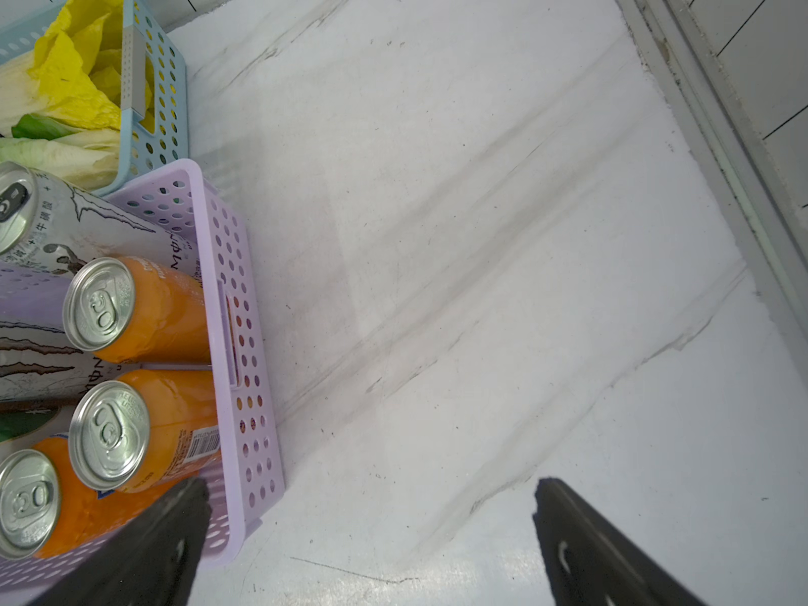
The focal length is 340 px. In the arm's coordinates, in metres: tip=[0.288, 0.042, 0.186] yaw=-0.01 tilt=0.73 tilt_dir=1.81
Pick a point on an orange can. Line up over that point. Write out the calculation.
Orange can: at (133, 304)
Going straight down, the gripper lands at: (424, 431)
Gap right in the image ≈ -0.159 m
Gap up in the image ≈ 0.072 m
Image right, in the arm's axes = (cos(yaw), sin(yaw)) = (cos(-0.01), sin(-0.01)) = (1.000, -0.010)
Image up, in the arm's axes = (-sin(yaw), cos(yaw)) = (0.010, 1.000)
Move = gap right × image right + gap up × image up = -0.159 × (1.000, -0.010) + 0.072 × (0.010, 1.000) = (-0.158, 0.074) m
Target = tip + move = (0.288, 0.042) + (-0.158, 0.074) = (0.130, 0.116) m
Distance to move = √((-0.158)² + 0.074²) = 0.174 m
Lined up to begin with (within 0.02 m)? 0.174 ≥ 0.02, so no
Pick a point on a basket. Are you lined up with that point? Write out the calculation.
Basket: at (170, 198)
Going straight down, the gripper lands at: (424, 431)
Gap right in the image ≈ -0.197 m
Gap up in the image ≈ 0.168 m
Image right, in the arm's axes = (cos(yaw), sin(yaw)) = (cos(-0.01), sin(-0.01)) = (1.000, -0.010)
Image up, in the arm's axes = (-sin(yaw), cos(yaw)) = (0.010, 1.000)
Move = gap right × image right + gap up × image up = -0.197 × (1.000, -0.010) + 0.168 × (0.010, 1.000) = (-0.195, 0.170) m
Target = tip + move = (0.288, 0.042) + (-0.195, 0.170) = (0.093, 0.212) m
Distance to move = √((-0.195)² + 0.170²) = 0.259 m
Lined up (within 0.02 m)? 0.259 ≥ 0.02, so no
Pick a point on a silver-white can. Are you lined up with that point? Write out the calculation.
Silver-white can: at (36, 221)
Going straight down, the gripper lands at: (424, 431)
Gap right in the image ≈ -0.203 m
Gap up in the image ≈ 0.112 m
Image right, in the arm's axes = (cos(yaw), sin(yaw)) = (cos(-0.01), sin(-0.01)) = (1.000, -0.010)
Image up, in the arm's axes = (-sin(yaw), cos(yaw)) = (0.010, 1.000)
Move = gap right × image right + gap up × image up = -0.203 × (1.000, -0.010) + 0.112 × (0.010, 1.000) = (-0.202, 0.114) m
Target = tip + move = (0.288, 0.042) + (-0.202, 0.114) = (0.086, 0.156) m
Distance to move = √((-0.202)² + 0.114²) = 0.232 m
Lined up (within 0.02 m)? 0.232 ≥ 0.02, so no
